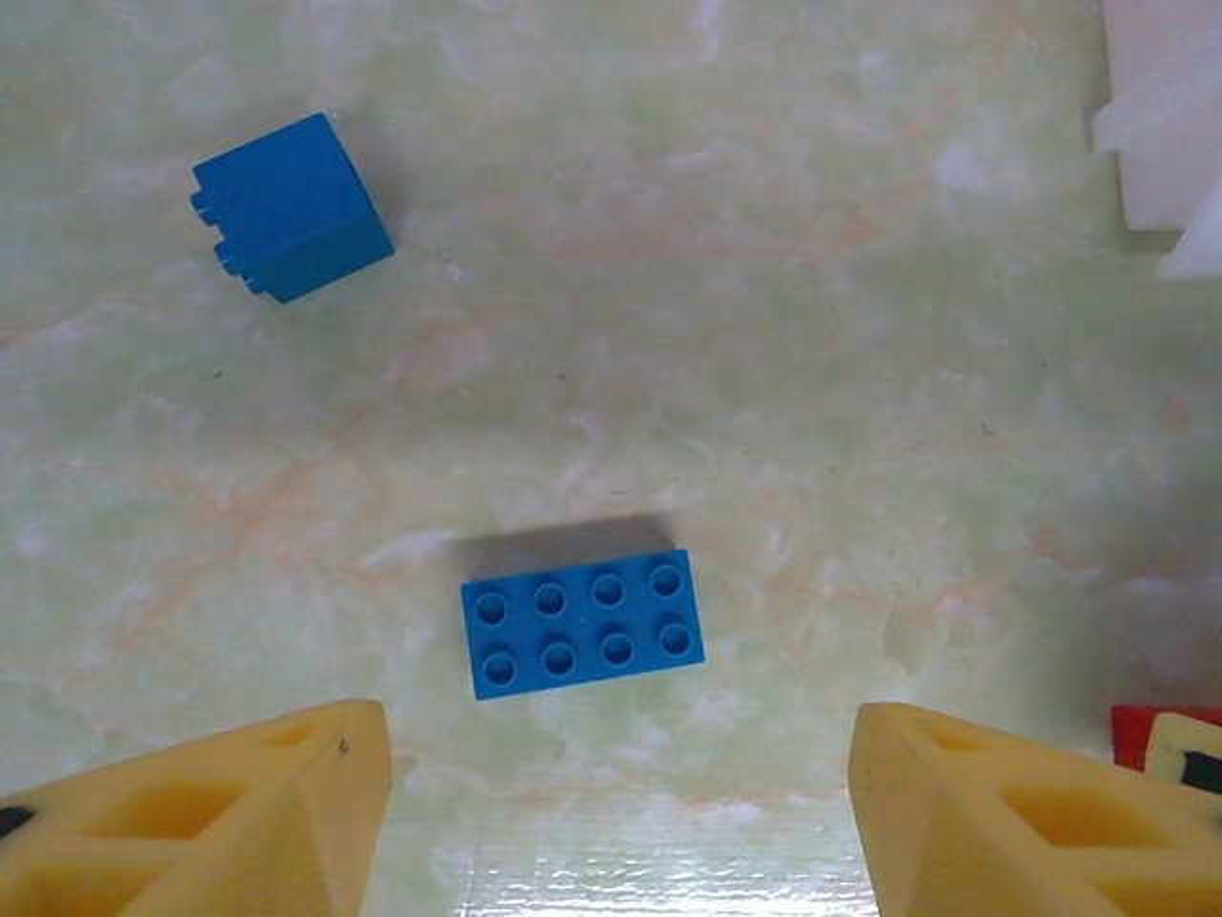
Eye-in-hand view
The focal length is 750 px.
### To widen the gap between the flat blue brick seen at (583,623) and the small blue cube seen at (293,203), which way in the picture should the flat blue brick seen at (583,623) be slid, left or right?
right

### Mirror the photo across its vertical centre line. From the flat blue brick seen at (583,623), which way is the small blue cube seen at (293,203) now, left or right?
right

